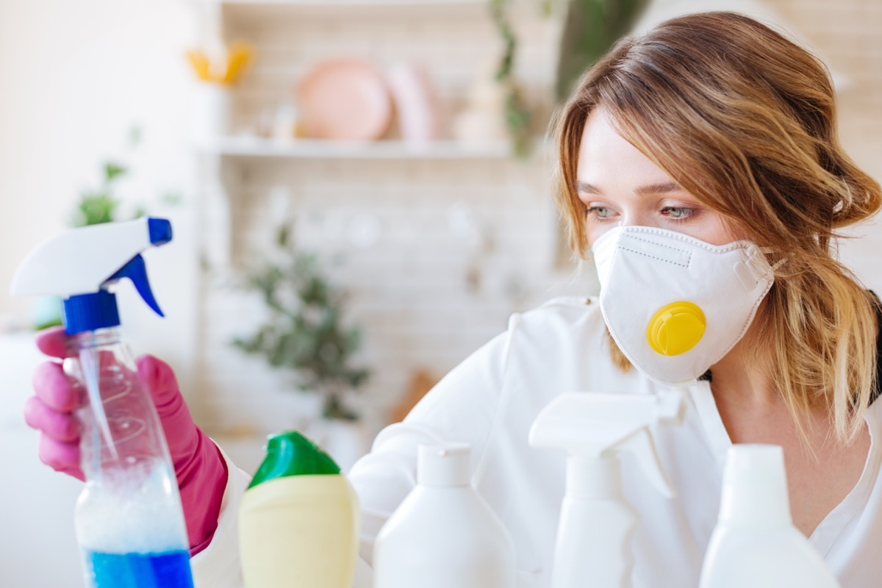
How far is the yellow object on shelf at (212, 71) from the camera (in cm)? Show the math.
Endpoints: (188, 61), (252, 51)
Actual size ~ 12.8 cm
Size in the image = sqrt((252 - 188)**2 + (61 - 51)**2) = 65 px
Focal length ~ 2010 px
Depth = focal length * actual size / size in the image = 2010 * 12.8 / 65 = 395.8 cm
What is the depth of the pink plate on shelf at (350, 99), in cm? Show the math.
Endpoints: (297, 98), (391, 99)
Actual size ~ 19.4 cm
Size in the image = sqrt((391 - 297)**2 + (99 - 98)**2) = 94 px
Depth = focal length * actual size / size in the image = 2010 * 19.4 / 94 = 414.8 cm
